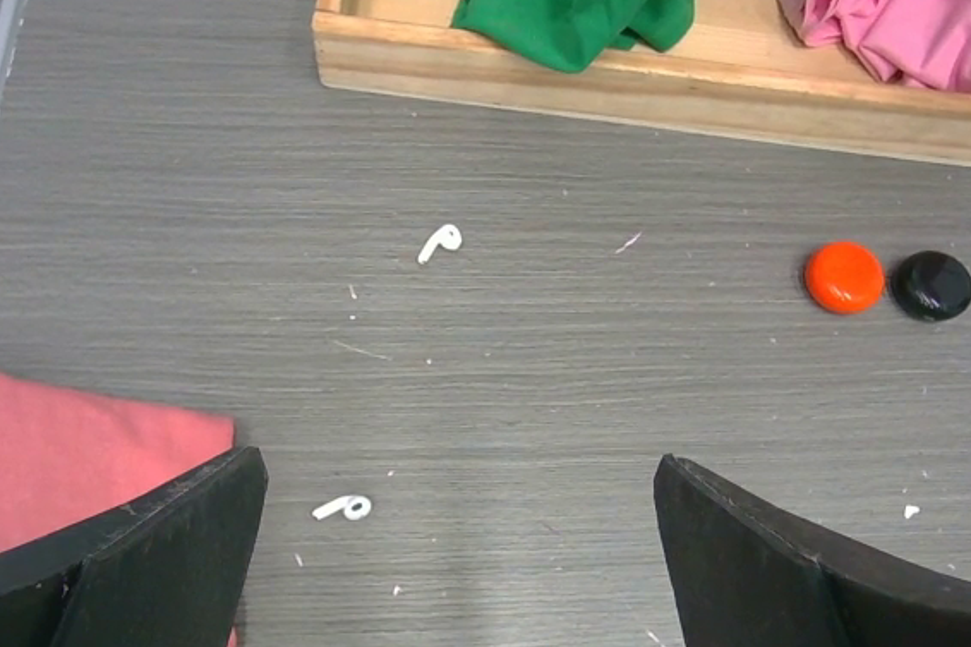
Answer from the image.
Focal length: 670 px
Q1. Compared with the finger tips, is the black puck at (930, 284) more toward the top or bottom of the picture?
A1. top

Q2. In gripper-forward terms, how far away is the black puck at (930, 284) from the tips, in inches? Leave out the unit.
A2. 9.8

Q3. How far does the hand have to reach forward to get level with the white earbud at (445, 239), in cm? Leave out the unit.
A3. 26.9

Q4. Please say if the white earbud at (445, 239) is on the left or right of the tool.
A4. left

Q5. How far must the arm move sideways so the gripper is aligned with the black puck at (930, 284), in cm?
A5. 30.4 right

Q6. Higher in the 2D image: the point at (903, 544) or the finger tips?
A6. the finger tips

